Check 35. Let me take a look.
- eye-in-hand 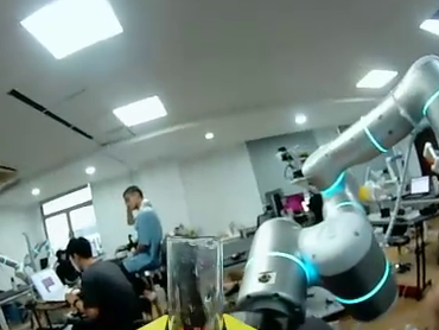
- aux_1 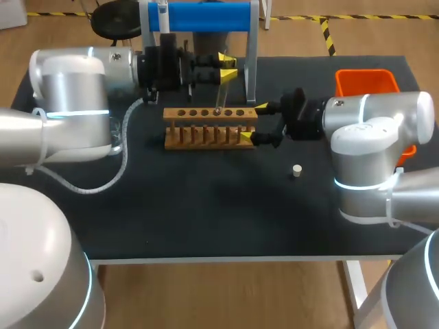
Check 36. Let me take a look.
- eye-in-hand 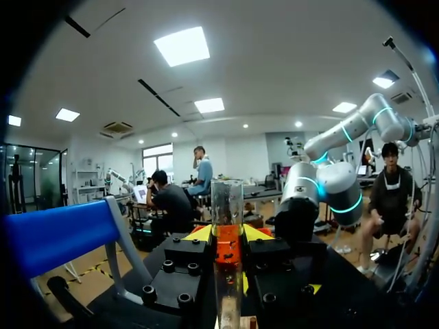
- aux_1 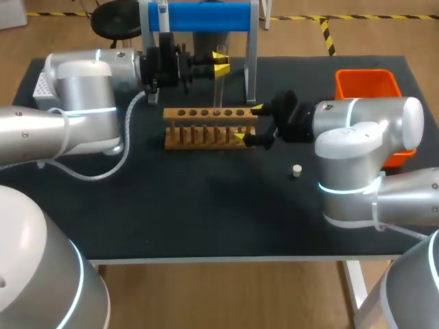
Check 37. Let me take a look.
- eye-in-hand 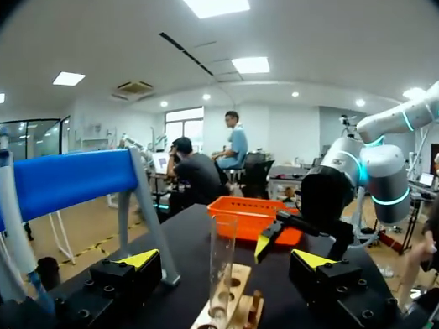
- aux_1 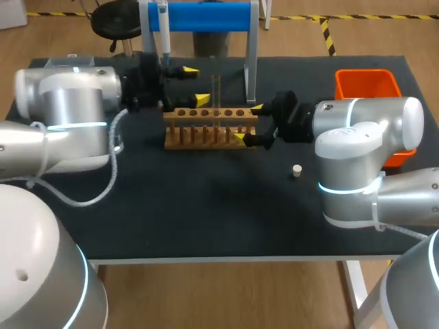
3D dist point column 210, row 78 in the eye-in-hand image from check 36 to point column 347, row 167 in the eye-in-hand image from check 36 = 2.5 m.
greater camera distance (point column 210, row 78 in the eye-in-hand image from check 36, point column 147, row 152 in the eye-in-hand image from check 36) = Point column 147, row 152 in the eye-in-hand image from check 36.
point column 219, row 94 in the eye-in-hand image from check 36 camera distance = 2.6 m.
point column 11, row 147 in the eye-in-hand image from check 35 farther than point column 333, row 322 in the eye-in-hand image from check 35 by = 0.9 m.
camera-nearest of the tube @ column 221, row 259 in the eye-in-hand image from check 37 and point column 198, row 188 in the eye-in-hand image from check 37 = The tube @ column 221, row 259 in the eye-in-hand image from check 37.
